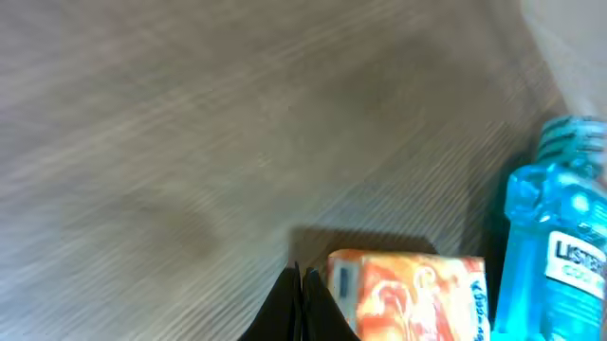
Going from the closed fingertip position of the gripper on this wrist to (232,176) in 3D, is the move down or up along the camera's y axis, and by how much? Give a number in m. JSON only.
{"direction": "up", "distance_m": 0.032}

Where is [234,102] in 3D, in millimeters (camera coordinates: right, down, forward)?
(-29, -29, 133)

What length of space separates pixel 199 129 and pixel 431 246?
0.14 meters

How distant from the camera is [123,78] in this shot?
11.6cm

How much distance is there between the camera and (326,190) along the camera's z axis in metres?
0.15

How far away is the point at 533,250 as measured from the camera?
0.517 ft

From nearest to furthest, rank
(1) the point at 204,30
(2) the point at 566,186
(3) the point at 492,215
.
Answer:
1. (1) the point at 204,30
2. (2) the point at 566,186
3. (3) the point at 492,215

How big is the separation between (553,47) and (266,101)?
0.823ft

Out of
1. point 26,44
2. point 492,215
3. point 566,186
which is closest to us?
point 26,44

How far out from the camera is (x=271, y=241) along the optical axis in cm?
13.2

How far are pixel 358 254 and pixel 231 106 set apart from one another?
8.3cm

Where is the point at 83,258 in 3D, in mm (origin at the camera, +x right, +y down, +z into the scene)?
(-74, 31, 105)

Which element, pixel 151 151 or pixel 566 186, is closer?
pixel 151 151

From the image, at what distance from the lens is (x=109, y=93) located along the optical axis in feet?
0.37

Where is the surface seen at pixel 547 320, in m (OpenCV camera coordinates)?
(0.117, 0.072, 0.145)

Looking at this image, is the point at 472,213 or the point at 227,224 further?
the point at 472,213

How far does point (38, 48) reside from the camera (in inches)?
4.18

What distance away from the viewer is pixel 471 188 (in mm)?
189

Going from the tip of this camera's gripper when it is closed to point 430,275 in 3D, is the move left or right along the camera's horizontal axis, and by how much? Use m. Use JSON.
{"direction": "right", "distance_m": 0.056}

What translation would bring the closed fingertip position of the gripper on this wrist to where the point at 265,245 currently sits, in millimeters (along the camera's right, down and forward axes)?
(-15, -2, 36)

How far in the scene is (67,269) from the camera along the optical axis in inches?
4.02

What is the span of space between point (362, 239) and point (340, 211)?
18mm

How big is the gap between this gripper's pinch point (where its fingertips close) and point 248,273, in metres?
0.04

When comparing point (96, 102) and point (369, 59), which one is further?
point (369, 59)

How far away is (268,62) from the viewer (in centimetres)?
14.2

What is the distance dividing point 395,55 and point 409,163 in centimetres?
6.3

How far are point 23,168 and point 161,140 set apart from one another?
43mm
